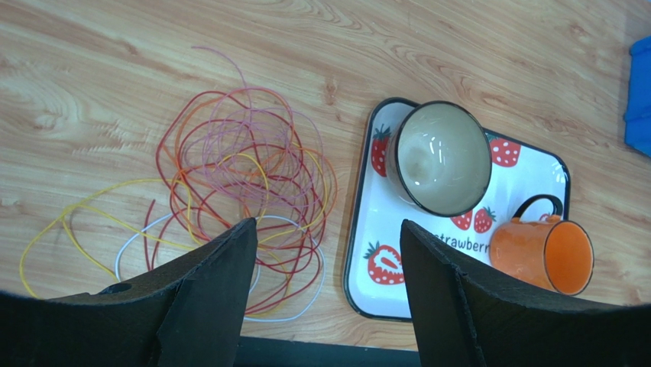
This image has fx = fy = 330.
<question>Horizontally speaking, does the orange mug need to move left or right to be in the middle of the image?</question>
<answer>Left.</answer>
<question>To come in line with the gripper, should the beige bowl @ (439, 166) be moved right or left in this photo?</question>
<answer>Left.</answer>
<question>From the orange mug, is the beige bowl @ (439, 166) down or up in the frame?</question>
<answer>Up.</answer>
